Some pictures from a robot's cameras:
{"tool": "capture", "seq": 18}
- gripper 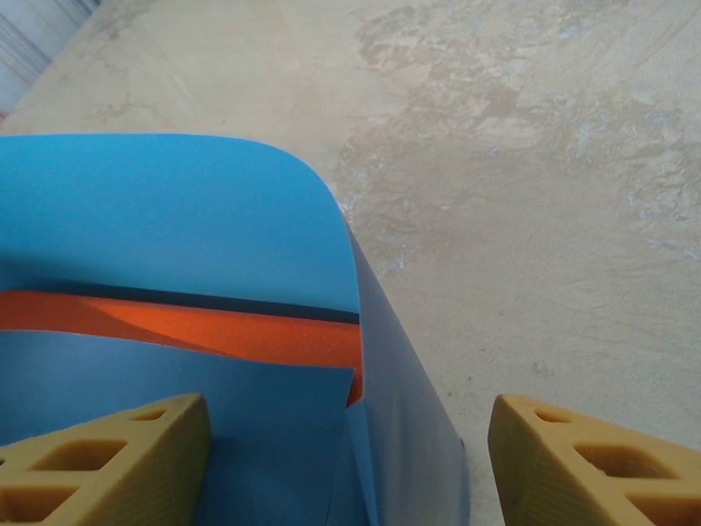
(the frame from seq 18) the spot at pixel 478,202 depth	27 centimeters
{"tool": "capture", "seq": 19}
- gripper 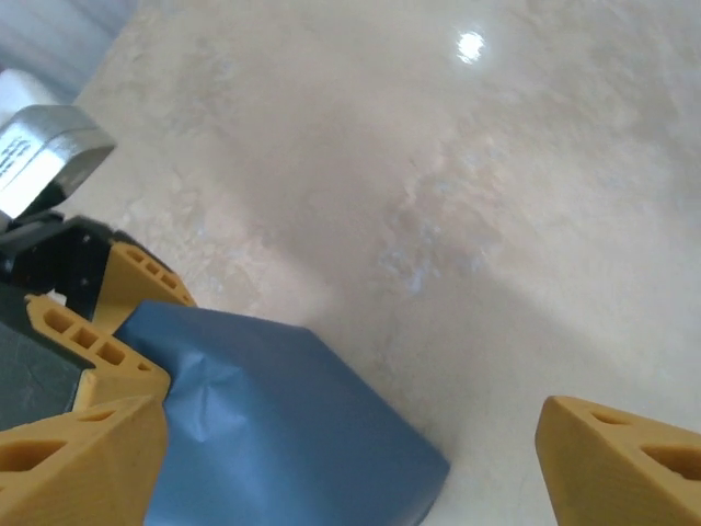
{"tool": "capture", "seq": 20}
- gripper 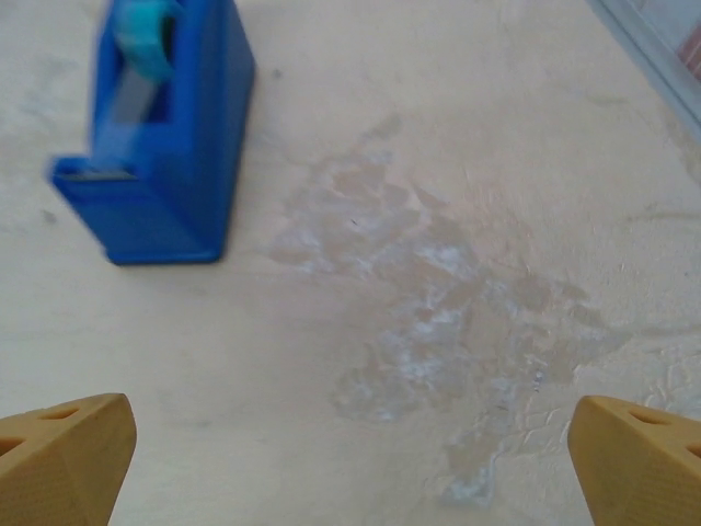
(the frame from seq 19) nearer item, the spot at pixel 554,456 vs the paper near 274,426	the spot at pixel 554,456
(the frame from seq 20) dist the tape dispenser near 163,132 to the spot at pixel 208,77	4 centimeters
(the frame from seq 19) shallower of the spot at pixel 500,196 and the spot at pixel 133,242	the spot at pixel 133,242
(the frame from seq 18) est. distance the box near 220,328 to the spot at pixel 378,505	6 centimeters
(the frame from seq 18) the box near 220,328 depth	11 centimeters
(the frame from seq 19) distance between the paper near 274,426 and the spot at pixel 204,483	3 centimeters
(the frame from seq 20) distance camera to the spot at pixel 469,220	22 centimeters
